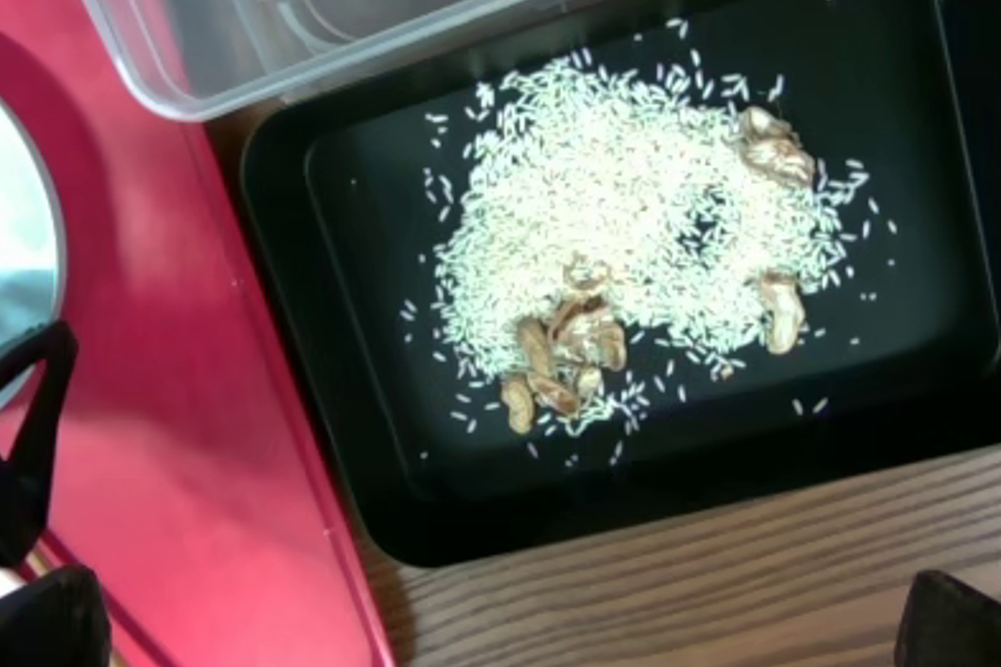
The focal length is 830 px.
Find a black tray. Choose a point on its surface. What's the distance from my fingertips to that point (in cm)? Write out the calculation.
Where the fingertips would meet: at (499, 609), depth ≈ 9.5 cm
Black tray: at (902, 54), depth ≈ 30.1 cm
Forward = object depth - fingertip depth = 30.1 - 9.5 = 20.6 cm
Right of the fingertips ≈ 14.7 cm
Down from the fingertips ≈ -12.7 cm
Straight-line distance = √(forward² + right² + down²) = √(20.6² + 14.7² + (-12.7)²) = 28.3 cm
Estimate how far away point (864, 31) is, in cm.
30.0
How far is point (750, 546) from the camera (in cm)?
34.9
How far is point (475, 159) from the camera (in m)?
0.327
